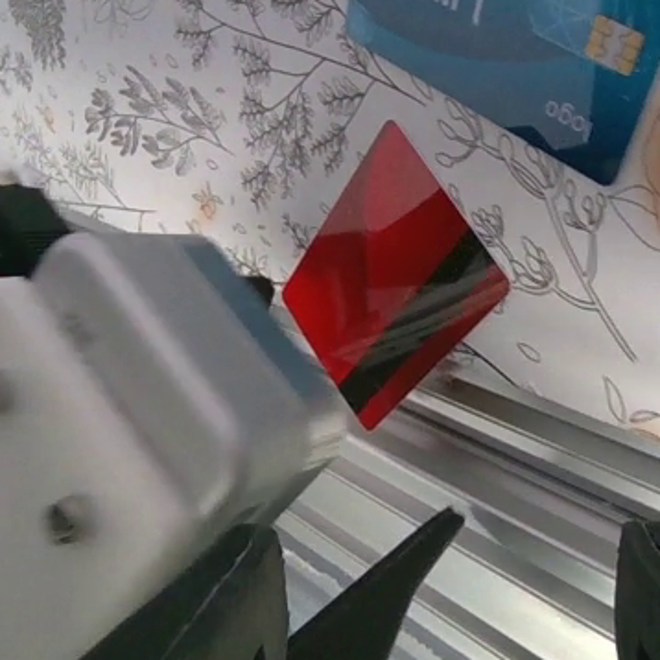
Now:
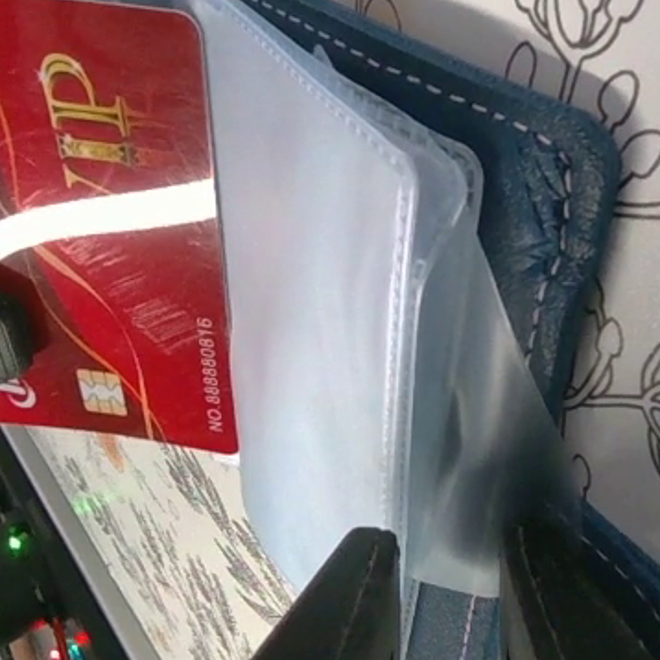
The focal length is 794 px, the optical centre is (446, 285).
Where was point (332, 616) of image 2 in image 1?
on the gripper
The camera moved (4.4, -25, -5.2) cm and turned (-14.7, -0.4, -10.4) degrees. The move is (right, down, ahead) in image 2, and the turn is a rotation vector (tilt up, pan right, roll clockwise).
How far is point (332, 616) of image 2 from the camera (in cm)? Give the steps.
In image 1: it moves with the camera, so can't triangulate
Estimated depth ~ 6.9 cm
